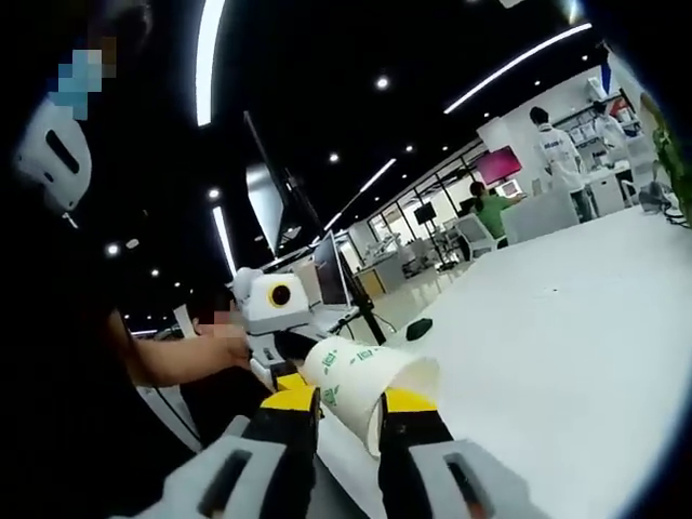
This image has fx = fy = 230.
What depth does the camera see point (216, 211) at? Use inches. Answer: 112.7 in
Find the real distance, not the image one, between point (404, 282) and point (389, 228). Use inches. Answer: 55.8 in
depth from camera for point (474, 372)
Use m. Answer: 0.347 m
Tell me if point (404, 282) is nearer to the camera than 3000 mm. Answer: Nope
